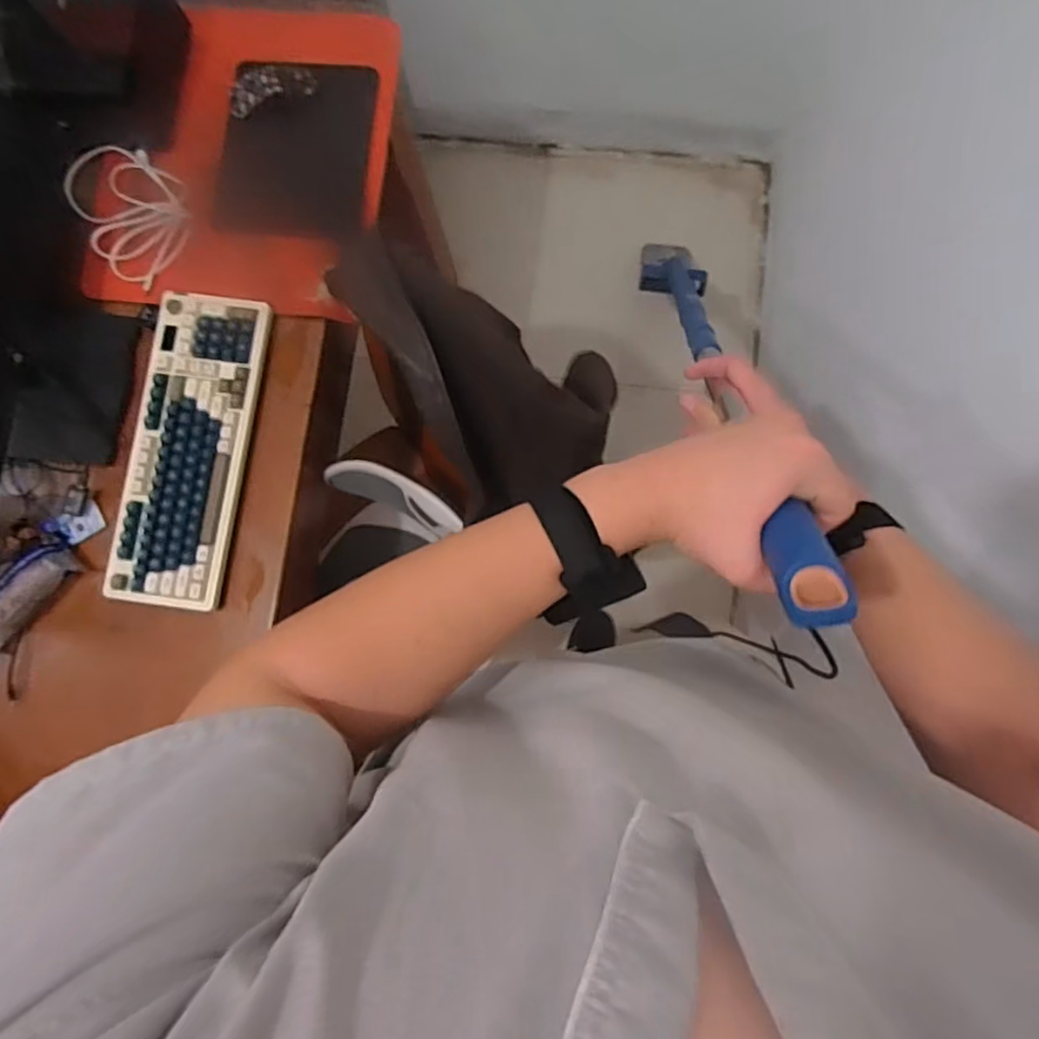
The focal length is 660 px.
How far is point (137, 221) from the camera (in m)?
0.91
